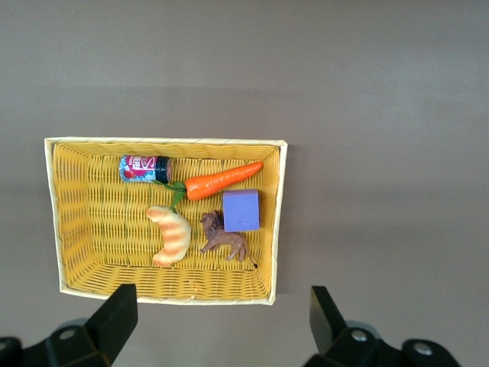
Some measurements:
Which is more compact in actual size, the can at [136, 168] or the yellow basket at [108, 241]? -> can
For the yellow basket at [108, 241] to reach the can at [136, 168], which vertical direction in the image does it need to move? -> up
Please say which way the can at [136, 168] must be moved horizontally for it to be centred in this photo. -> right
